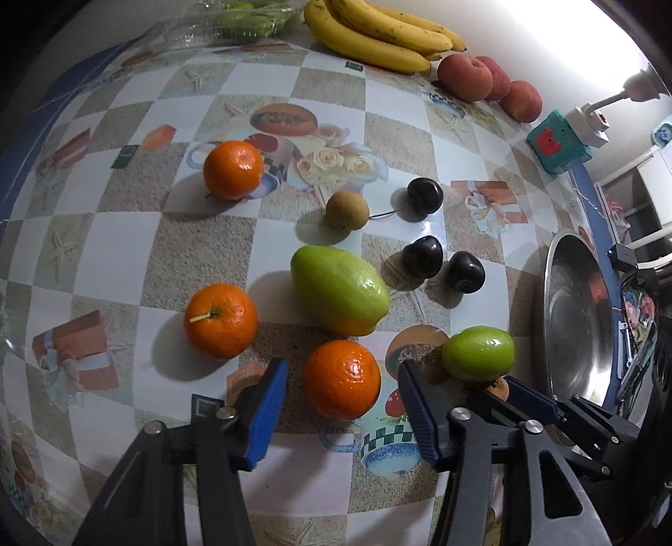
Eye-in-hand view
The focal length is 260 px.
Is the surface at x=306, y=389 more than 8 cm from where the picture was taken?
yes
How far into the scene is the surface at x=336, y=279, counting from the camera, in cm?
Somewhere near 11.6 cm.
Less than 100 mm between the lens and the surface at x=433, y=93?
no
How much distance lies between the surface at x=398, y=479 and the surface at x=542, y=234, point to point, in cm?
About 28.1 cm.
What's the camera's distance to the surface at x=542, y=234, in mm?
Estimated at 219 mm.
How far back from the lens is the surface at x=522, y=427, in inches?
Estimated at 2.5 in.
